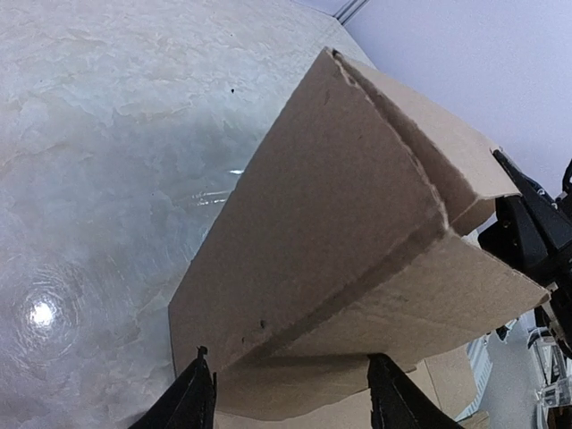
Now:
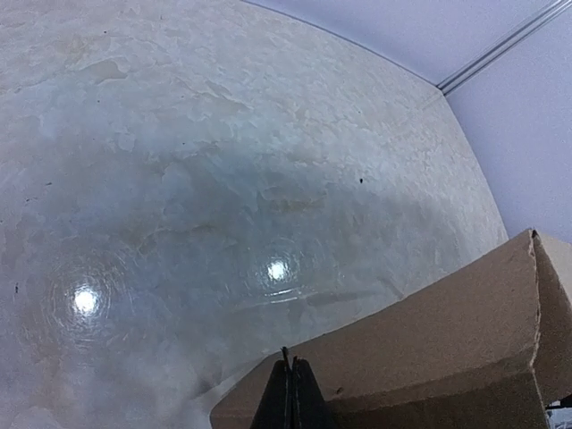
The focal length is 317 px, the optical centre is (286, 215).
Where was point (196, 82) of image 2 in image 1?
[56, 31]
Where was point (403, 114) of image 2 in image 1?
[286, 36]
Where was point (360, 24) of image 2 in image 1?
out of view
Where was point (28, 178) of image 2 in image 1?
out of view
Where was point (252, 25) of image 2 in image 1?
out of view
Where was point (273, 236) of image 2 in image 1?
[131, 145]
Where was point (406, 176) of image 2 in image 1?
[290, 86]
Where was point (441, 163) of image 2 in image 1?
hidden
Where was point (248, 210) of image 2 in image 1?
[102, 125]
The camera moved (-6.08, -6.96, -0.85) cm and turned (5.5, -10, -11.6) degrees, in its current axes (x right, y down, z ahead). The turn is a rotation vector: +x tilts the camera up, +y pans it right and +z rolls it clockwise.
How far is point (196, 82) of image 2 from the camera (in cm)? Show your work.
In image 1: (56, 31)
Lens distortion: too large to triangulate
Depth ≈ 27.6 cm
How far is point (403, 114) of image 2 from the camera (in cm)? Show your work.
In image 1: (286, 36)
Lens distortion: too large to triangulate
Depth ≈ 50.4 cm
